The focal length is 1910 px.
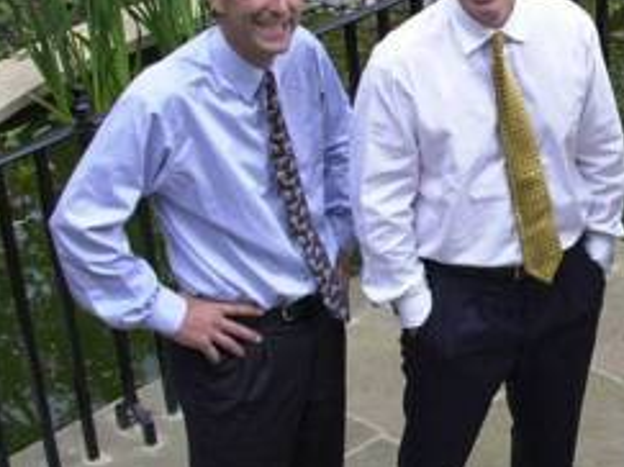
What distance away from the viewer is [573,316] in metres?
3.70

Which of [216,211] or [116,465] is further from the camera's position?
[116,465]

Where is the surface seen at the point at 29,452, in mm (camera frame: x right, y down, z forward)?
(-711, 555, 4893)

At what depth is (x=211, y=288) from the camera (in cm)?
346

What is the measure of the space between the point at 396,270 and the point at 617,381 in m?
1.60

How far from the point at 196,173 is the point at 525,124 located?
0.61 meters

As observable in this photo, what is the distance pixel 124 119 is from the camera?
3304 millimetres

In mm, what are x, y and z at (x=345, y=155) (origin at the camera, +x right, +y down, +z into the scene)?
(63, -147, 3624)

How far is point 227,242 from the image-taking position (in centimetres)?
345

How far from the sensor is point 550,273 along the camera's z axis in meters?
3.57

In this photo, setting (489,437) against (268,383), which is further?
(489,437)

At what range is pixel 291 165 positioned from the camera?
345 cm

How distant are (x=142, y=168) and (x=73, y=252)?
20 centimetres

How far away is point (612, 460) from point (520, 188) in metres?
1.32

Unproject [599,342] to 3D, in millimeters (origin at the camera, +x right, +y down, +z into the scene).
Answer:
(770, 292, 5087)

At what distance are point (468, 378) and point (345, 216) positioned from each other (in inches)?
15.2

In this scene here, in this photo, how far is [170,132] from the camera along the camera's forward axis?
10.9 feet

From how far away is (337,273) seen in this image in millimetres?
3589

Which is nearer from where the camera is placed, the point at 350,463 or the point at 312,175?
the point at 312,175

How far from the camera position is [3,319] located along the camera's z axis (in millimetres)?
6414

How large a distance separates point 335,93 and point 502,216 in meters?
0.39
